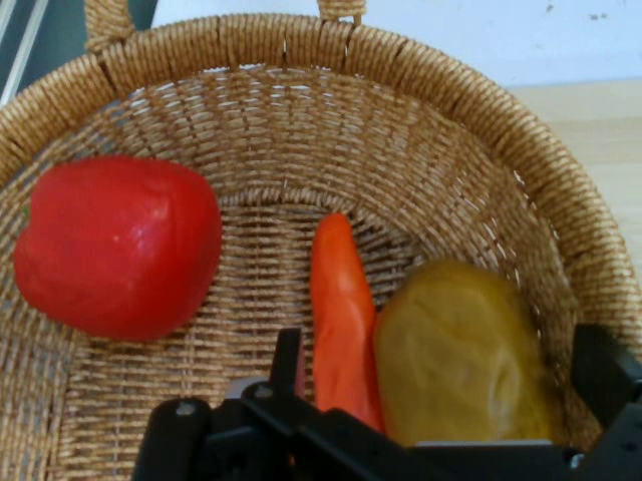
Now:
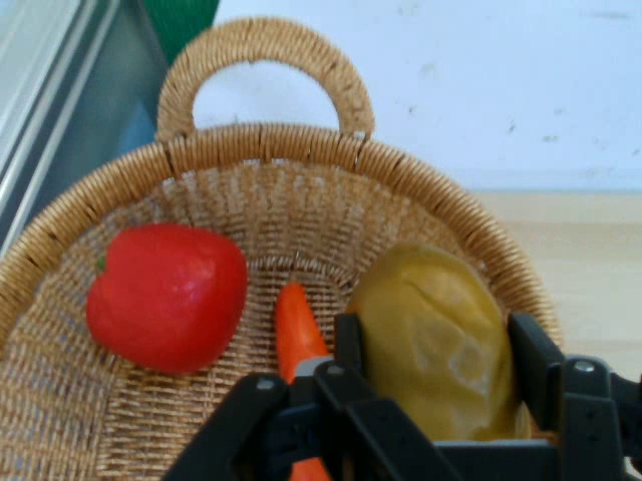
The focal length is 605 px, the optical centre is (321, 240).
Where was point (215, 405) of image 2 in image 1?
[196, 372]
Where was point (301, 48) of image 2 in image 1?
out of view
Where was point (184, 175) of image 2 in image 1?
[131, 94]
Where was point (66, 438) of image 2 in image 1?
[21, 422]
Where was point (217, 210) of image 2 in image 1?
[181, 137]
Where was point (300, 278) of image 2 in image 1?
[290, 212]
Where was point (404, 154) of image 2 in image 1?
[406, 40]
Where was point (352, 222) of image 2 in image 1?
[349, 139]
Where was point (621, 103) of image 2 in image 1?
out of view
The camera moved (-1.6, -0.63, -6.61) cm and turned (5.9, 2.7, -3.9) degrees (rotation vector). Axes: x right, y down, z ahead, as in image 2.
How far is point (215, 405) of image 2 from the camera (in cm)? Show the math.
In image 1: (196, 372)
Lens distortion: small
Corrected for the turn = (196, 372) rotated by (-5.9, -2.7, 3.9) degrees = (151, 431)
Disparity in x = 151 - 215 = -64 px
Pixels from centre = 151 - 321 = -170 px
Depth = (focal length * move right - pixels from centre * move ahead) / disparity = (605 * (-1.6) - (-170) * (-6.61)) / (-64) = (-968 - 1123.7) / (-64) = -2091.7 / (-64) = 32.7 cm
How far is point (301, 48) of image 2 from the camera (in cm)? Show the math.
In image 1: out of view, so can't triangulate
Depth: about 29.6 cm
